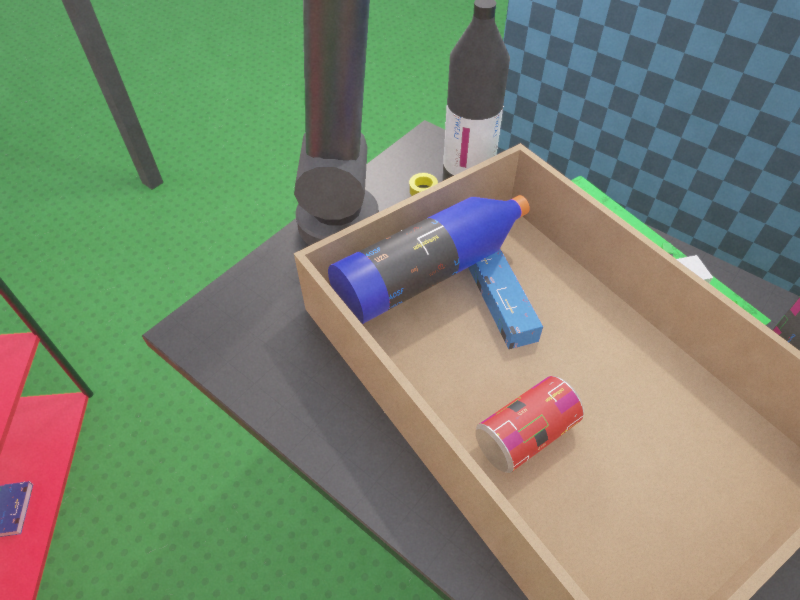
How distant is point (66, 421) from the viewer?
1.582 meters

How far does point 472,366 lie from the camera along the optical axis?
32.43 inches

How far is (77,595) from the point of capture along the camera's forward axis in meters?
1.334

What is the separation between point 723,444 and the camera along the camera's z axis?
750 millimetres

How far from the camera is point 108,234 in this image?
203.1cm

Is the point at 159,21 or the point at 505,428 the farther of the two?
the point at 159,21

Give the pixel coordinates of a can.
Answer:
[529, 423]

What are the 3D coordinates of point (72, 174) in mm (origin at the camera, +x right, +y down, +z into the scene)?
(-1205, -462, 2227)

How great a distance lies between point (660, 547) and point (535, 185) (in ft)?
1.743

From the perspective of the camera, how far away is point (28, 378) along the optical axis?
5.521 ft

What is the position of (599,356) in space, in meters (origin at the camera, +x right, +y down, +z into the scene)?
(0.274, 0.078, 0.832)

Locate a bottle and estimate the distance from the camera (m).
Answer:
(423, 255), 0.790 m

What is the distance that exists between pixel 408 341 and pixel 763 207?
2.563ft

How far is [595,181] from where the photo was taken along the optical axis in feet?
4.487

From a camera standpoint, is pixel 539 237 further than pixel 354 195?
Yes

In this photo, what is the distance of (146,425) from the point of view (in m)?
1.590

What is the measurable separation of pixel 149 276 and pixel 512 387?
4.818ft

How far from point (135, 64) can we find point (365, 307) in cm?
247.7

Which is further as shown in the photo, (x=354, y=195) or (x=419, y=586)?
(x=419, y=586)
